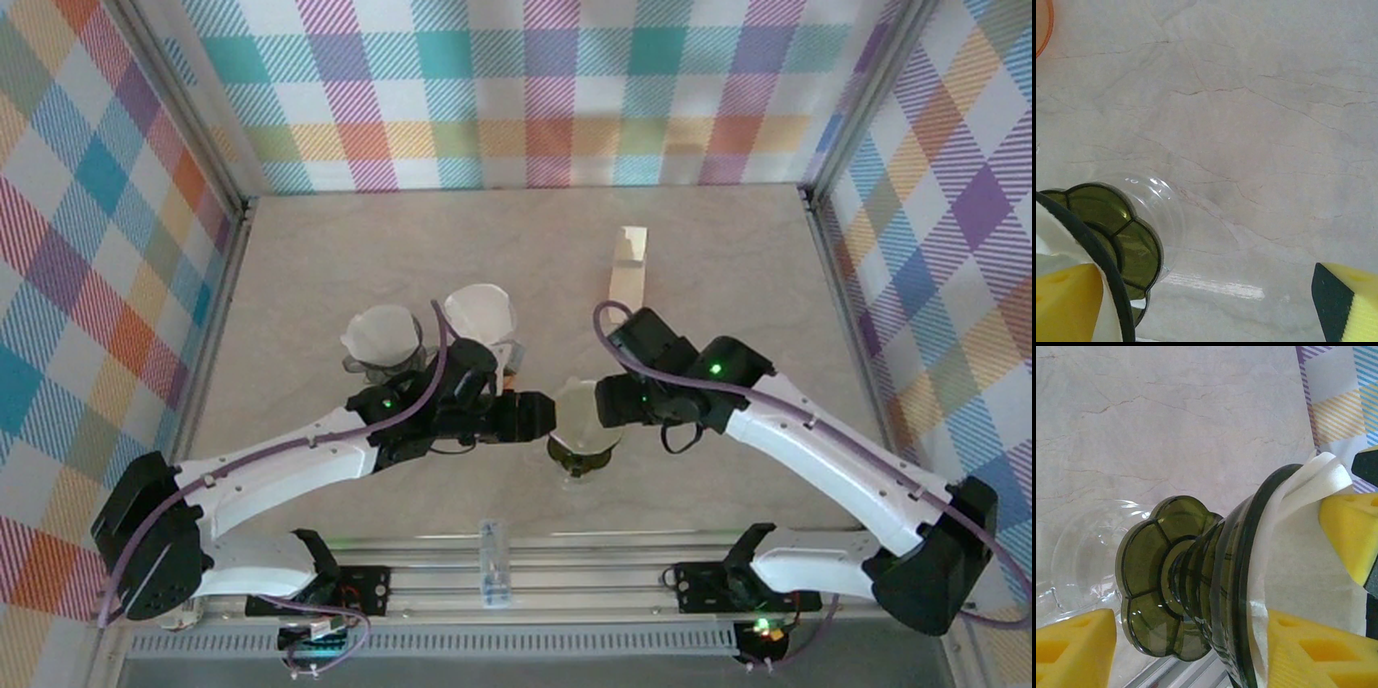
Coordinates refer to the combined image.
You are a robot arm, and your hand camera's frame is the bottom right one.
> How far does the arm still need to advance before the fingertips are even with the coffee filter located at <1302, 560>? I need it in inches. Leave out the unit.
1.7
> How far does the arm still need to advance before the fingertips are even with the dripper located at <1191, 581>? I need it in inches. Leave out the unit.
1.3
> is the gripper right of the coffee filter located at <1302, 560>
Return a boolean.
False
